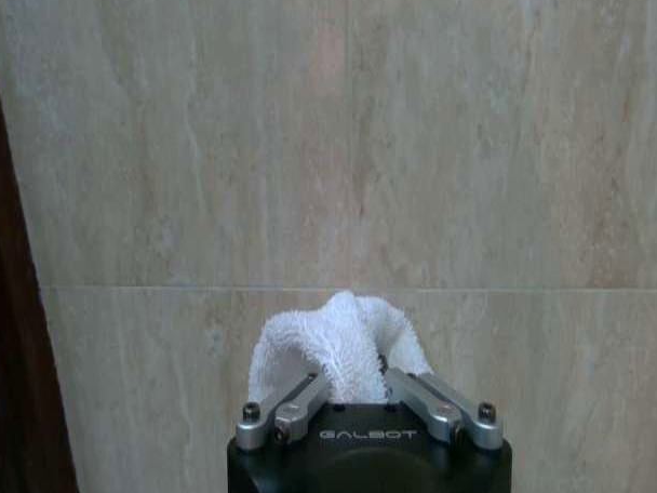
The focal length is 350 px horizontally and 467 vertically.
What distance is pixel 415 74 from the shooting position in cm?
23.4

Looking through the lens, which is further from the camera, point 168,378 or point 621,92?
point 168,378

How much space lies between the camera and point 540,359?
0.852ft

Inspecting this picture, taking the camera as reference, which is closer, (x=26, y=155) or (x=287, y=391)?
(x=287, y=391)

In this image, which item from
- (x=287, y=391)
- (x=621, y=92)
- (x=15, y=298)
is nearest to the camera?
(x=287, y=391)

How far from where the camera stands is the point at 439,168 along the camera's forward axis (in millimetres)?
243

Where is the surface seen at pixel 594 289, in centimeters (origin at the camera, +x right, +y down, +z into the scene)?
(19.2, 2.3, 24.7)

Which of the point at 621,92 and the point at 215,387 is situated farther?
the point at 215,387

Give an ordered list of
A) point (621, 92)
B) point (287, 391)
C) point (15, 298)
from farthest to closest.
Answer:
point (15, 298) > point (621, 92) > point (287, 391)

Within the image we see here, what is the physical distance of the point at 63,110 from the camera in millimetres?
257

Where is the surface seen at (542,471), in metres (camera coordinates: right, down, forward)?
(0.173, 0.136, 0.276)

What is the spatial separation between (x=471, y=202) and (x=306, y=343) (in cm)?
14.9

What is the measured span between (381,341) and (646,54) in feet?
0.72

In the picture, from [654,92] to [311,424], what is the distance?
0.27 m

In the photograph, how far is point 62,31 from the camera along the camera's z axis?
24.8 cm

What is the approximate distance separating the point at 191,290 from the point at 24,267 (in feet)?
0.40

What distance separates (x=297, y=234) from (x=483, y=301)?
0.464 feet

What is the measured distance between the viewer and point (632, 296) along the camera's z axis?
0.24m

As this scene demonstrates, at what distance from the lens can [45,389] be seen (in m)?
0.28

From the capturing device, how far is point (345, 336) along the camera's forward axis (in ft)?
0.52

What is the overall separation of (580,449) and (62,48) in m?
0.44

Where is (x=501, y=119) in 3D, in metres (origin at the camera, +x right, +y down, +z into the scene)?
(0.117, -0.064, 0.233)

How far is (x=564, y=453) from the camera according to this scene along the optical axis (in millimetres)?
271
